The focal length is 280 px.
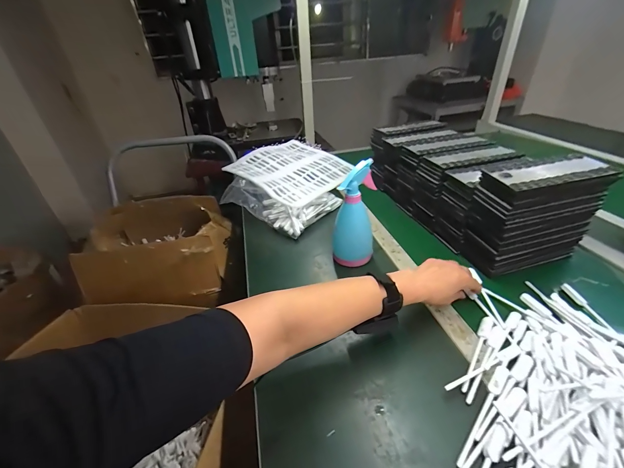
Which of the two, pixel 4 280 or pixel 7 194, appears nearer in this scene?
pixel 4 280

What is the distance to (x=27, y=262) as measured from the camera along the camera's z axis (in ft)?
3.607

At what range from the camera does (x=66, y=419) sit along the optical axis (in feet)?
0.550

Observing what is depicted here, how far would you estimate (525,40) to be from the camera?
1841mm

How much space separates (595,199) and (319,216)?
20.94 inches

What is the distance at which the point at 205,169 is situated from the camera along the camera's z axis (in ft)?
4.588

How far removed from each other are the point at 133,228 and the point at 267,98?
0.796 meters

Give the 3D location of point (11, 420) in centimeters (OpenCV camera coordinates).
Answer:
(-16.2, 10.0, 15.3)

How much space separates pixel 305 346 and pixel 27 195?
5.993 ft

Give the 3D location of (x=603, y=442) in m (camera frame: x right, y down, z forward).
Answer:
(0.307, 0.220, 0.300)

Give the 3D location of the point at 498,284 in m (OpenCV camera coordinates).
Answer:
(0.348, 0.094, 0.530)

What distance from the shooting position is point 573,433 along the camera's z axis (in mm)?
304

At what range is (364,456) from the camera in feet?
1.061

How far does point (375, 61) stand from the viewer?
2.172 meters

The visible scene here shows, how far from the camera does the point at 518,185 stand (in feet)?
1.449

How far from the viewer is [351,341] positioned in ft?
1.473

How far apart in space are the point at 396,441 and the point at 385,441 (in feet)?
0.044

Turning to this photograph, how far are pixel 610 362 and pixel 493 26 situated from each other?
219.7cm

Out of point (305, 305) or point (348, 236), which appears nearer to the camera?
point (305, 305)

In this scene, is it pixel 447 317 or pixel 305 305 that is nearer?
pixel 305 305

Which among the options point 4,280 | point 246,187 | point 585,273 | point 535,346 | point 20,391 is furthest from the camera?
point 4,280

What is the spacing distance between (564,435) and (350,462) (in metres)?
0.231

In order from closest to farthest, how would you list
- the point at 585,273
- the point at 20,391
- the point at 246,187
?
the point at 20,391 < the point at 585,273 < the point at 246,187
